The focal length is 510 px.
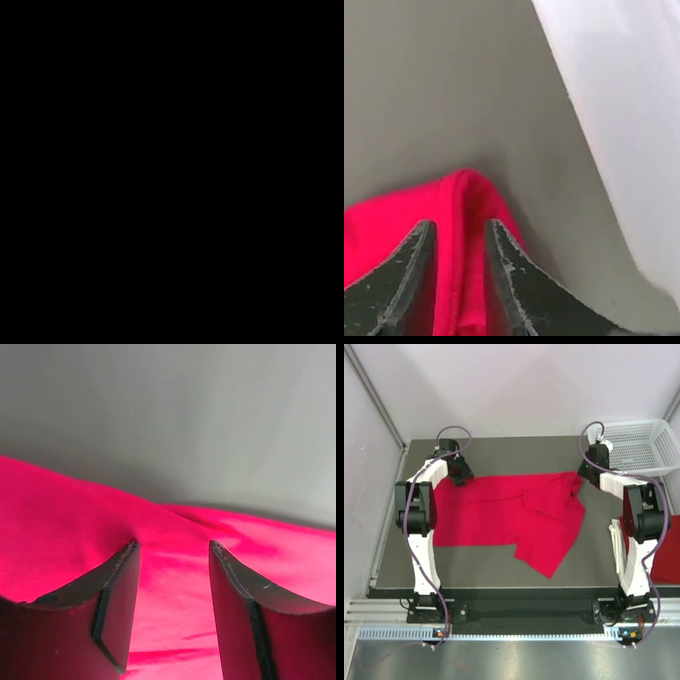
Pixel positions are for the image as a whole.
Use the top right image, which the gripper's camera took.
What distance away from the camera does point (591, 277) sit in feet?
0.590

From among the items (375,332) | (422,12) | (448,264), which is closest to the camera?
(375,332)

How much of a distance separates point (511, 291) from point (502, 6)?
0.126m

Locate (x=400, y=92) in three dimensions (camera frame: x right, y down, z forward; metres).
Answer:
(-0.045, -0.030, 0.199)

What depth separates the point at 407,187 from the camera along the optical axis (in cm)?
19.6

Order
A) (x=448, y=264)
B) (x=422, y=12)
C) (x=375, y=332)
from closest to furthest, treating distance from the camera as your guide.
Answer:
1. (x=375, y=332)
2. (x=448, y=264)
3. (x=422, y=12)

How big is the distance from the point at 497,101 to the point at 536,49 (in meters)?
0.024

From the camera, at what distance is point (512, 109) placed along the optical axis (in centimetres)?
18.8

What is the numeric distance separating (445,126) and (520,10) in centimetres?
5.1

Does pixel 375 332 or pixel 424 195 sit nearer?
pixel 375 332

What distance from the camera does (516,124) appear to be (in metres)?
0.187

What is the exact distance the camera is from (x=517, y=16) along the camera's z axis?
0.615ft

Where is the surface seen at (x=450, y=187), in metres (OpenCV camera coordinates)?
(-0.022, 0.007, 0.181)

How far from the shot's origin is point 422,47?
0.197m

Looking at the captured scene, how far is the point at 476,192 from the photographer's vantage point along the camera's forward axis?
18.4cm

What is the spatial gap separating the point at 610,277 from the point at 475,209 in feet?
0.173

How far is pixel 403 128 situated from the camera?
199 mm

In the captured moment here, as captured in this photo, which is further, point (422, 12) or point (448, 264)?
point (422, 12)

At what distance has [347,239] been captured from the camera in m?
0.199

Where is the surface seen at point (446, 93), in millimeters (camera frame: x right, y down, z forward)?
(-25, -29, 194)

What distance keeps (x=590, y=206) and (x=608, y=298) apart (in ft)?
0.106

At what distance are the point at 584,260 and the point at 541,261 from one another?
16 mm
